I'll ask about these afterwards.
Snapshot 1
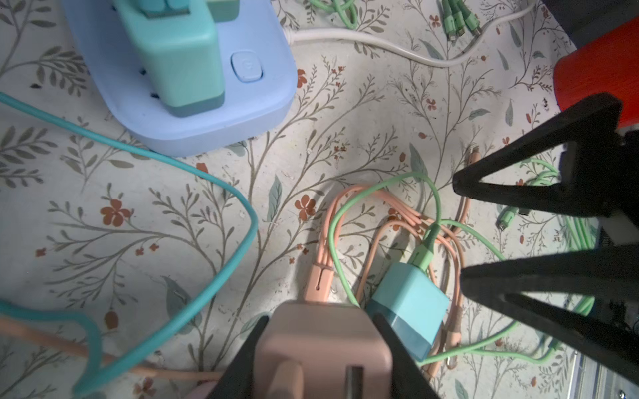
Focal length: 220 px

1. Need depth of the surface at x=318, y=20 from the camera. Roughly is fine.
7 inches
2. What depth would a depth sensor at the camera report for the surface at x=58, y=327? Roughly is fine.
4 inches
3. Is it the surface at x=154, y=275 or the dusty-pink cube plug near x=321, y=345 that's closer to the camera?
The dusty-pink cube plug near x=321, y=345
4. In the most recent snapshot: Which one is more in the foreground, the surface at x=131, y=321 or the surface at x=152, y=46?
The surface at x=152, y=46
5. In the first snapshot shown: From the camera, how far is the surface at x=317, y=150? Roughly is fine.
7 inches
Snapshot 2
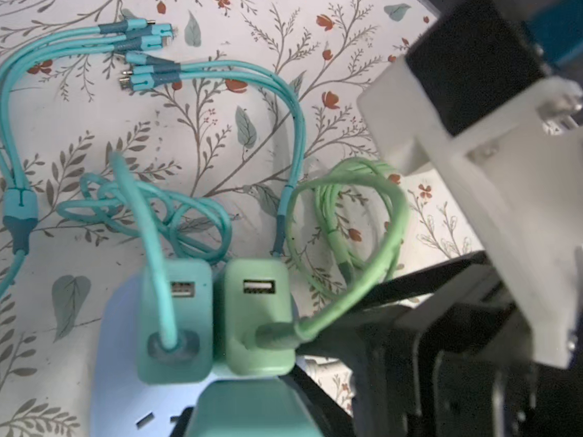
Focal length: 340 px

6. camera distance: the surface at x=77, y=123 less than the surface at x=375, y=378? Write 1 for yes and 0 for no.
0
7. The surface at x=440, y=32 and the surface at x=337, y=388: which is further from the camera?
The surface at x=337, y=388
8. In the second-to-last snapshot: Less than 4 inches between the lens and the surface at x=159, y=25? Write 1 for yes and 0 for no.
1
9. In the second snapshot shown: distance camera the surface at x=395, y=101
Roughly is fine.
4 inches
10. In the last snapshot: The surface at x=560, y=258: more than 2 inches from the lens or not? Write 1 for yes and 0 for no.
1
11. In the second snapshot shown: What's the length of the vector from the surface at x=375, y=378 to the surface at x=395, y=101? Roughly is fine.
3 inches
